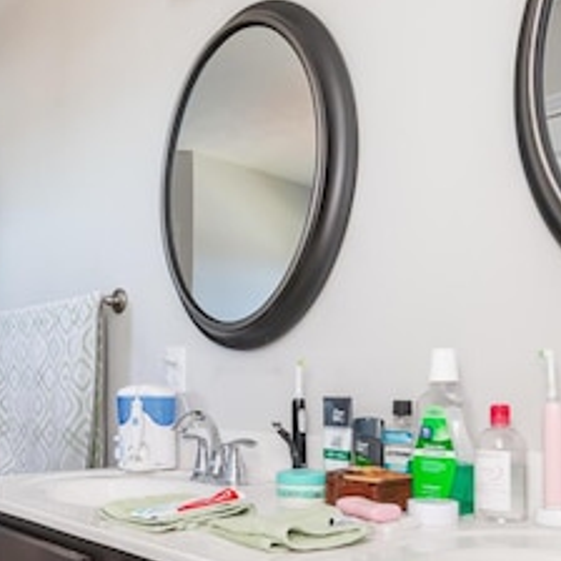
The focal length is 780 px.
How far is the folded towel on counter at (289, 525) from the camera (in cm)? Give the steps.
Edge pixels: (212, 533), (366, 523)
Actual span ≈ 19.2 cm
Apparent span = √((366 - 212)² + (533 - 523)²) = 154 px
Distance = focal length · actual span / apparent span = 780 · 19.2 / 154 = 97.2 cm
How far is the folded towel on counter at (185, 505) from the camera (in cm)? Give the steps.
Edge pixels: (102, 516), (246, 499)
Actual span ≈ 21.1 cm
Apparent span = √((246 - 102)² + (516 - 499)²) = 145 px
Distance = focal length · actual span / apparent span = 780 · 21.1 / 145 = 113.5 cm
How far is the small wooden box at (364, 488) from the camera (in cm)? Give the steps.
Edge pixels: (324, 483), (410, 489)
Actual span ≈ 12.8 cm
Apparent span = √((410 - 324)² + (489 - 483)²) = 86 px
Distance = focal length · actual span / apparent span = 780 · 12.8 / 86 = 116.1 cm
